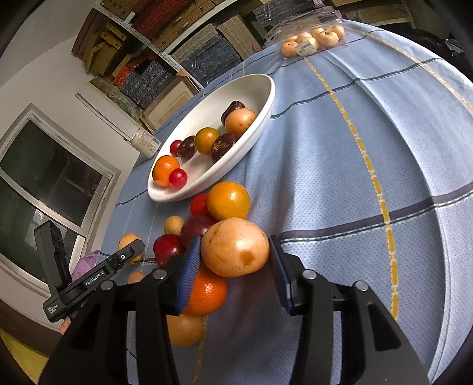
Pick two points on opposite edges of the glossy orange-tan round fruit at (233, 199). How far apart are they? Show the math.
True span ≈ 3.6 cm
Edges: (207, 202), (249, 198)
Apparent span = √((249 − 207)² + (202 − 198)²) = 42 px
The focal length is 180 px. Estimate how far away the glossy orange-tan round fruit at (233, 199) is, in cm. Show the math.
Distance = focal length × true span / apparent span = 180 × 3.6 / 42 = 15.4 cm
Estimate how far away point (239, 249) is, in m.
0.104
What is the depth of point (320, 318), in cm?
4.9
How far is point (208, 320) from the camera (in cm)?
13.1
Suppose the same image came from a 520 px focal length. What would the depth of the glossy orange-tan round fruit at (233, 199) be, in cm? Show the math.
Distance = focal length × true span / apparent span = 520 × 3.6 / 42 = 44.6 cm
